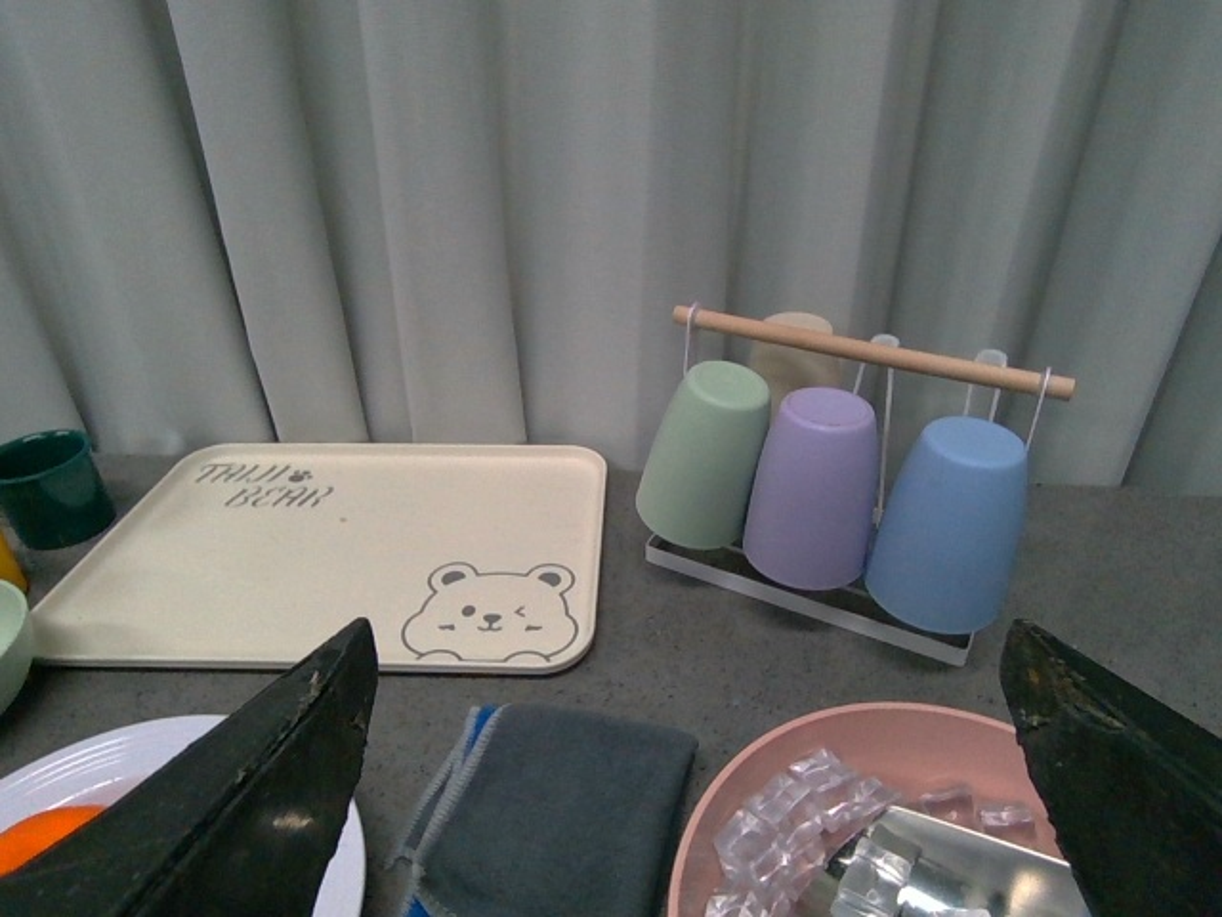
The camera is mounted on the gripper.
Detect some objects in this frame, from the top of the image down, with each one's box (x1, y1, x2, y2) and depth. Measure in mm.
cup drying rack: [645, 304, 1075, 667], 501 mm
light green cup: [636, 361, 771, 550], 479 mm
purple cup: [743, 388, 880, 590], 442 mm
blue cup: [865, 416, 1027, 634], 404 mm
dark green cup: [0, 430, 115, 550], 576 mm
beige bear tray: [34, 445, 605, 674], 577 mm
orange object: [0, 531, 29, 592], 540 mm
light green cup: [0, 581, 34, 713], 445 mm
pink bowl: [666, 703, 1062, 917], 328 mm
dark gray cloth: [401, 705, 697, 917], 371 mm
white plate: [0, 714, 365, 917], 397 mm

